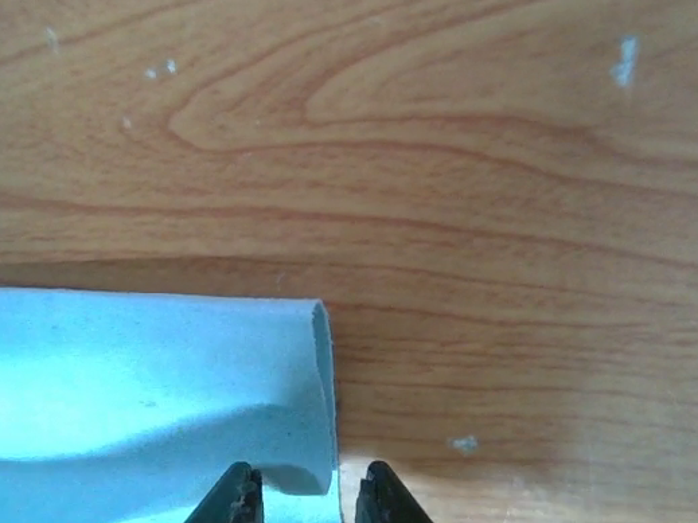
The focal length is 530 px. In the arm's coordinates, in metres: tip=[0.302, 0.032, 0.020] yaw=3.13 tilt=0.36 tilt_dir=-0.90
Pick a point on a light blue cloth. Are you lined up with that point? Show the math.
Light blue cloth: at (54, 424)
Spot straight below the gripper: (319, 458)
Offset right in the picture ≈ -0.061 m
Offset up in the picture ≈ 0.001 m
Picture right, in the arm's axes = (cos(yaw), sin(yaw)) = (cos(3.13), sin(3.13)) = (-1.000, 0.012)
Picture up, in the arm's axes = (-sin(yaw), cos(yaw)) = (-0.012, -1.000)
Move = offset right · picture right + offset up · picture up = -0.061 · (-1.000, 0.012) + 0.001 · (-0.012, -1.000) = (0.061, -0.002) m
Target = tip + move = (0.302, 0.032) + (0.061, -0.002) = (0.363, 0.030) m
Length of the move = √(0.061² + (-0.002)²) = 0.061 m
Lined up (within 0.02 m)? 0.061 ≥ 0.02, so no
